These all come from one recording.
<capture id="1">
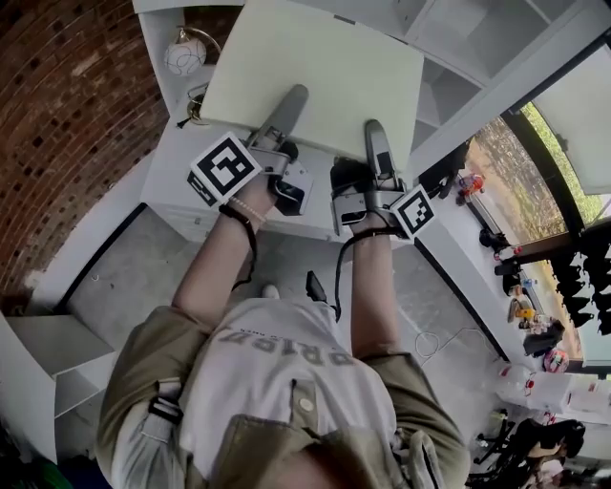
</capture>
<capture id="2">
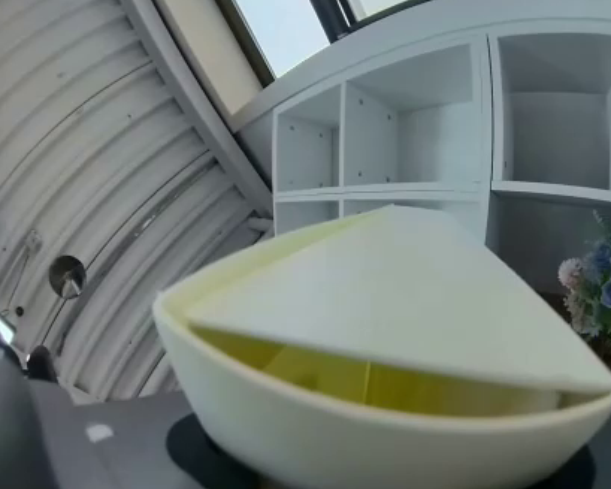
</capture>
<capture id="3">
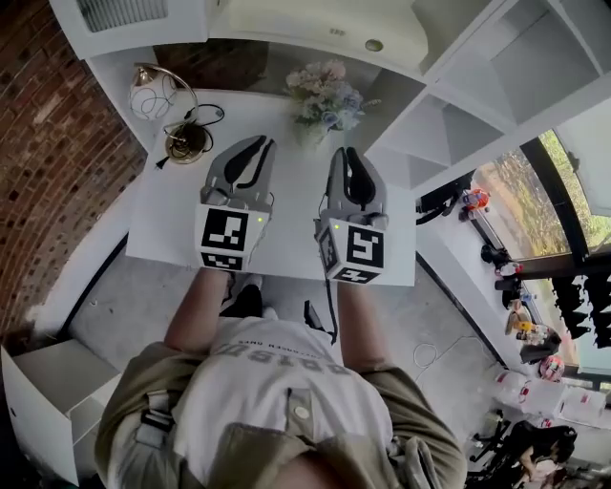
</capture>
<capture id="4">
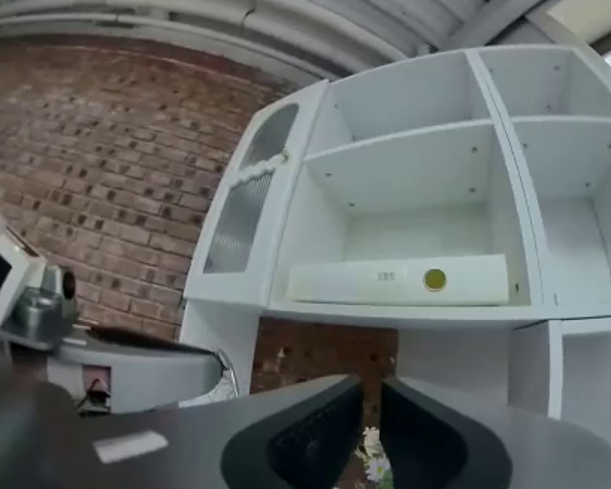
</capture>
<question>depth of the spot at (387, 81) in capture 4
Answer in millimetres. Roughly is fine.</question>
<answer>approx. 530 millimetres</answer>
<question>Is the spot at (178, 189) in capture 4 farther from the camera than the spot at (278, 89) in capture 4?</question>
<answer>no</answer>
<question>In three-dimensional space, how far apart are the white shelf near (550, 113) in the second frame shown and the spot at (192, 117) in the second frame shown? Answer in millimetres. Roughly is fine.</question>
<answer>approx. 1750 millimetres</answer>
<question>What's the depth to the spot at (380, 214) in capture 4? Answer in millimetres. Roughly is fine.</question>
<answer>approx. 597 millimetres</answer>
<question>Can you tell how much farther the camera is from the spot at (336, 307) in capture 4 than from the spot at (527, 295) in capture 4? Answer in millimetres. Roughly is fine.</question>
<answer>approx. 136 millimetres</answer>
